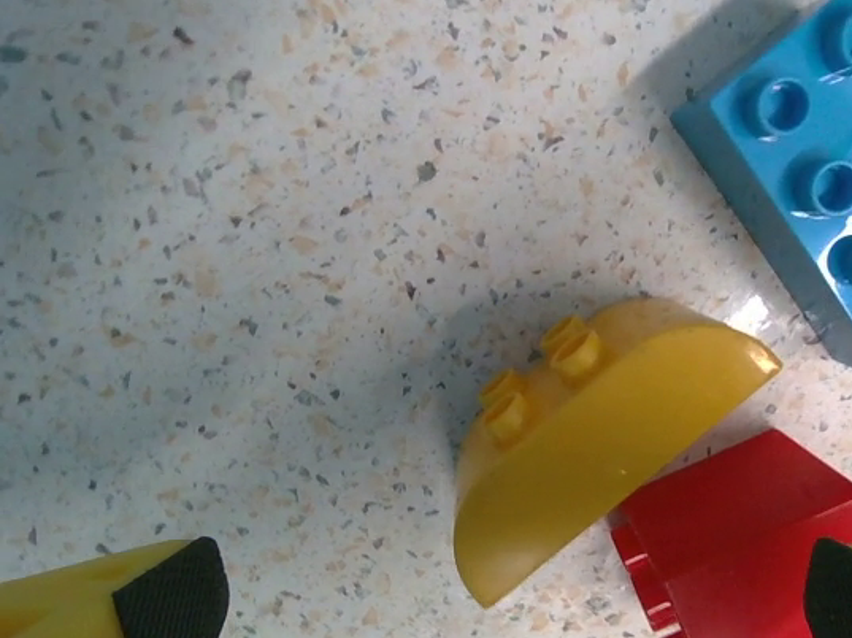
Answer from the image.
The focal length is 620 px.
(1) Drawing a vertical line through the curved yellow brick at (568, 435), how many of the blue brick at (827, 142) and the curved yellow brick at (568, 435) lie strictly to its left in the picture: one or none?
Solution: none
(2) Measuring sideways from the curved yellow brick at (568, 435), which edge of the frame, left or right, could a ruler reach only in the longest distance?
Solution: left
